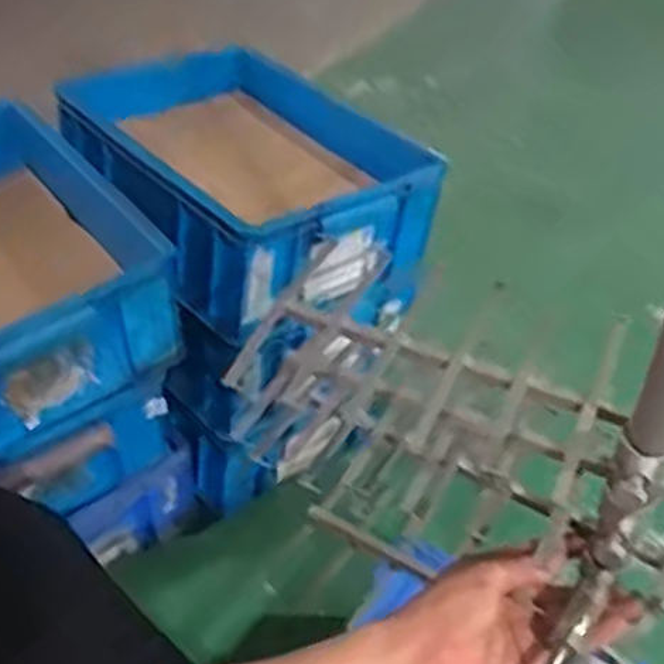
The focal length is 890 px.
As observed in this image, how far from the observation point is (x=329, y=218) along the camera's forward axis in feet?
3.129

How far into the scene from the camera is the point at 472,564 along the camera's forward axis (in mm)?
587

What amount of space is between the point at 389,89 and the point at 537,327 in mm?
681

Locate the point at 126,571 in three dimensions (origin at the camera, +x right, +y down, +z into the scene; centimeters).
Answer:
(-27.2, 31.7, 115.9)

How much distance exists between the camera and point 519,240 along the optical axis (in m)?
2.065

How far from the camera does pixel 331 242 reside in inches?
39.09

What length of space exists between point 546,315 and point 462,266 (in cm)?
22.0

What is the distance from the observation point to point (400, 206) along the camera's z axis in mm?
1041

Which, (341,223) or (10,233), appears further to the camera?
(10,233)

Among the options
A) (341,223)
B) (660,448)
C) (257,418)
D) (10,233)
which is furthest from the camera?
(10,233)

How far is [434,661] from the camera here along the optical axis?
0.543 meters

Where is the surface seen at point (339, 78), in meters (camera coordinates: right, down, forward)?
(0.018, -0.624, 2.190)

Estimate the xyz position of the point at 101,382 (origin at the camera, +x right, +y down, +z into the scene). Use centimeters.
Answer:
(-25.0, 5.4, 94.5)

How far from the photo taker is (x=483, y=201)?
207.9 centimetres

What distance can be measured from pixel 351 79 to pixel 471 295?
60.4 cm

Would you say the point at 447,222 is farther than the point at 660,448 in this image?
Yes

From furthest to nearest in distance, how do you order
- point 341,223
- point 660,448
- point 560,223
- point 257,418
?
point 560,223, point 257,418, point 341,223, point 660,448

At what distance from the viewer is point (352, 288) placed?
1.089m

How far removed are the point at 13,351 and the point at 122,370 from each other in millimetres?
155

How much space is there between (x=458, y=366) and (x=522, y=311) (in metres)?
1.552

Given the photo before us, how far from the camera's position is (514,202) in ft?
6.762

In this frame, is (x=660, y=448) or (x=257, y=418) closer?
(x=660, y=448)

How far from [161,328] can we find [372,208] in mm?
266
